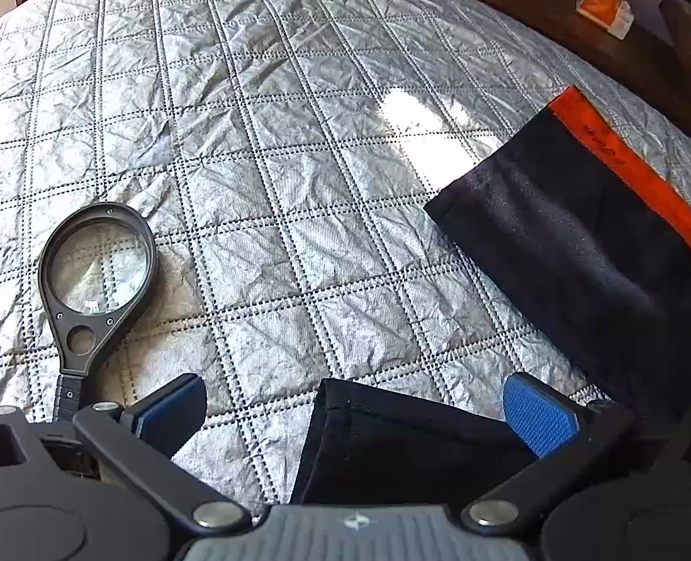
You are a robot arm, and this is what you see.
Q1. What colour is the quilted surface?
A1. The quilted surface is silver.

Q2. How far away does the silver quilted bed at (245, 105) sit from the point where this was shot? I need it in mm. Reply in plain English.
A2. The camera is 301 millimetres from the silver quilted bed at (245, 105).

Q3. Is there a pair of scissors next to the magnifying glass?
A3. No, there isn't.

Q4. What's the range from the camera to the surface at (567, 83)? I need it in mm. Reply in plain English.
A4. Looks like 406 millimetres.

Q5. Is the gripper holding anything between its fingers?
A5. The gripper's fingers are open and not gripping anything, though a piece of black fabric lies between them.

